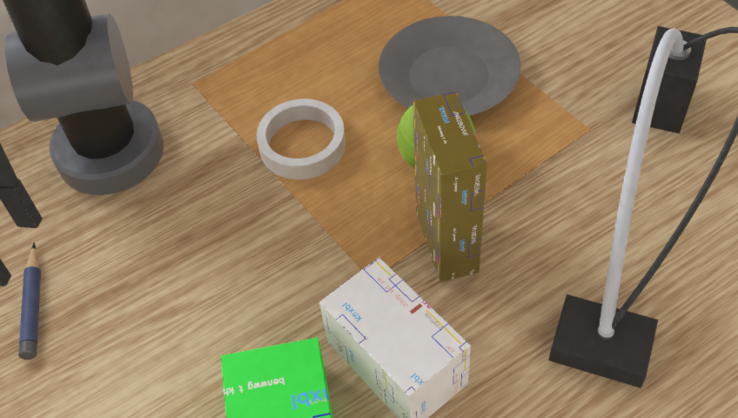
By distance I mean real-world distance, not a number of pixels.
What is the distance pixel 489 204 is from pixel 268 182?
238mm

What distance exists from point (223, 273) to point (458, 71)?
362 mm

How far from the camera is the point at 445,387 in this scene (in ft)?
2.551

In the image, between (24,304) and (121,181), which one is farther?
(121,181)

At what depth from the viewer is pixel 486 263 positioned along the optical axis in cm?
88.9

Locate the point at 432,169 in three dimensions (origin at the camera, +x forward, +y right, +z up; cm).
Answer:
(77.4, 5.5, 3.4)

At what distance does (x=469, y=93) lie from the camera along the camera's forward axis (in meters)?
1.016

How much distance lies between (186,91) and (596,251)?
50.4 cm

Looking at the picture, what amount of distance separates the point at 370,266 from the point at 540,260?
18.8 cm

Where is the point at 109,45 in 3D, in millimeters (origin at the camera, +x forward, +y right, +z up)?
(851, -247, 155)

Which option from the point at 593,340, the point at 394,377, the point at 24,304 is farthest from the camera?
the point at 24,304

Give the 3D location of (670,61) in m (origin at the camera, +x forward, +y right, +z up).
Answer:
(0.917, 0.310, 0.151)

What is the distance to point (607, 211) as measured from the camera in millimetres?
917

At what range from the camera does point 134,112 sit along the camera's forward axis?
38.98 inches

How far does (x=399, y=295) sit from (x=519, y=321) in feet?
0.449

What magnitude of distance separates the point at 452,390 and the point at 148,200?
0.392 m

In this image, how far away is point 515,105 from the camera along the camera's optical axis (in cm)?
100.7

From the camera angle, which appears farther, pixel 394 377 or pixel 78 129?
pixel 78 129

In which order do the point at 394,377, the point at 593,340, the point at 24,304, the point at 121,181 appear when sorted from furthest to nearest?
the point at 121,181
the point at 24,304
the point at 593,340
the point at 394,377

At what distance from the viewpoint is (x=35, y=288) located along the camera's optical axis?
2.912 feet

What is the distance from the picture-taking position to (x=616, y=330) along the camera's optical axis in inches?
31.79

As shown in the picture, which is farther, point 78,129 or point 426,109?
point 78,129

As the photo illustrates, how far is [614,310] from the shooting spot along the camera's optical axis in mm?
798
